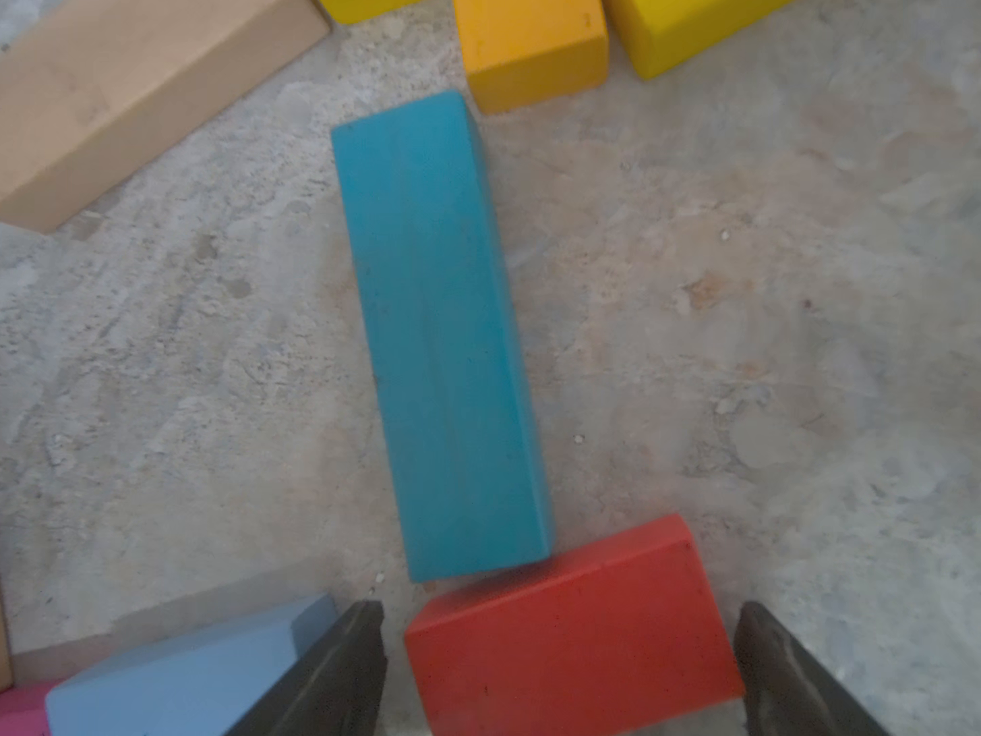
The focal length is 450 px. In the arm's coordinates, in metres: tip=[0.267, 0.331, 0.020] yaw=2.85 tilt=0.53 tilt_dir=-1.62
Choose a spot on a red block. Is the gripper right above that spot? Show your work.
Red block: pixel (580, 647)
Going straight down, the gripper lands at: (557, 620)
Offset right in the image ≈ 0.006 m
Offset up in the image ≈ 0.001 m
Image right, in the arm's axes = (cos(yaw), sin(yaw)) = (cos(2.85), sin(2.85)) = (-0.958, 0.287)
Image up, in the arm's axes = (-sin(yaw), cos(yaw)) = (-0.287, -0.958)
Move = offset right × image right + offset up × image up = 0.006 × (-0.958, 0.287) + 0.001 × (-0.287, -0.958) = (-0.006, 0.001) m
Goal = tip + move = (0.267, 0.331) + (-0.006, 0.001) = (0.261, 0.332) m
Distance to move = √((-0.006)² + 0.001²) = 0.006 m
Lined up (within 0.02 m)? 0.006 < 0.02, so yes
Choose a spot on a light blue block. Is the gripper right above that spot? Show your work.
Light blue block: pixel (472, 498)
Going straight down, the gripper lands at: (557, 620)
Offset right in the image ≈ -0.016 m
Offset up in the image ≈ 0.025 m
Image right, in the arm's axes = (cos(yaw), sin(yaw)) = (cos(2.85), sin(2.85)) = (-0.958, 0.287)
Image up, in the arm's axes = (-sin(yaw), cos(yaw)) = (-0.287, -0.958)
Move = offset right × image right + offset up × image up = -0.016 × (-0.958, 0.287) + 0.025 × (-0.287, -0.958) = (0.008, -0.029) m
Goal = tip + move = (0.267, 0.331) + (0.008, -0.029) = (0.275, 0.302) m
Distance to move = √(0.008² + (-0.029)²) = 0.030 m
Lined up (within 0.02 m)? 0.030 ≥ 0.02, so no
